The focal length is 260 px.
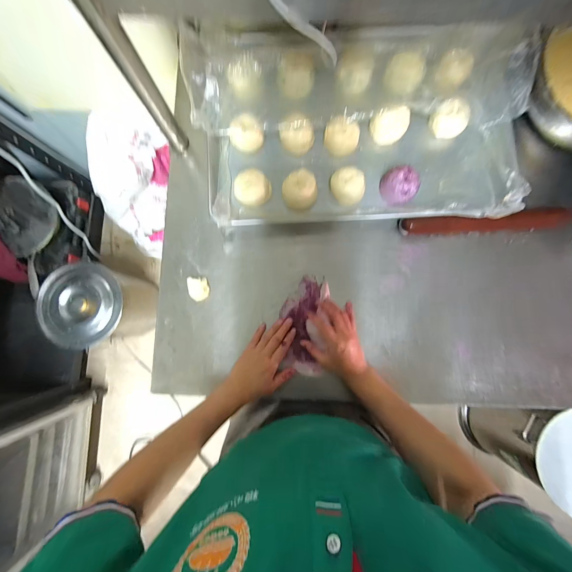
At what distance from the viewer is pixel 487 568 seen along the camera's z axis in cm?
18.1

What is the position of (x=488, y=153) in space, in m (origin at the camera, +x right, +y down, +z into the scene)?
(0.421, -0.275, 0.546)

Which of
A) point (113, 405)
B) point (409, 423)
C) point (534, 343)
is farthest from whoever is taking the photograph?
point (113, 405)

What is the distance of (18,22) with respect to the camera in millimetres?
730

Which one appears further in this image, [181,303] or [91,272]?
[91,272]

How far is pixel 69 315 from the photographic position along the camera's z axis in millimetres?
980

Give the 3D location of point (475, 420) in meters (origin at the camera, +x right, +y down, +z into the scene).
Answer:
(0.895, 0.634, 1.241)

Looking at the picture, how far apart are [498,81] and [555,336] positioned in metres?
0.529

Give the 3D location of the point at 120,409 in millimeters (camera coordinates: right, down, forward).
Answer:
(-874, 653, 1385)

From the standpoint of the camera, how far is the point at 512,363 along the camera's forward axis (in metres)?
0.512

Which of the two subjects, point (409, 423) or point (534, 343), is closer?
point (409, 423)

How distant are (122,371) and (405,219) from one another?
151.9 cm

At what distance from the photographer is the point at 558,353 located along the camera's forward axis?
521 millimetres

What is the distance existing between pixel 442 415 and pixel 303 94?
1.537 metres

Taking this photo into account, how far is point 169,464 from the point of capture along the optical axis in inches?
14.00

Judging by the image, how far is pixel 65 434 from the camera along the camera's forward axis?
1100 millimetres

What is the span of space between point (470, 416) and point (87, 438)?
1799 mm

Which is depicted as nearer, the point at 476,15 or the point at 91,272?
the point at 476,15

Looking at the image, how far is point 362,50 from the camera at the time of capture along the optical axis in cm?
52.2

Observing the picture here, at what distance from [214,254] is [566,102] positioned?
87.3cm

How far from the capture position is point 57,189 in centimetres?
112.0

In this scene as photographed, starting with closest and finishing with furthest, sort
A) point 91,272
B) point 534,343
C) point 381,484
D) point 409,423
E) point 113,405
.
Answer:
point 381,484, point 409,423, point 534,343, point 91,272, point 113,405

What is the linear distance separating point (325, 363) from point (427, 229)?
345 mm
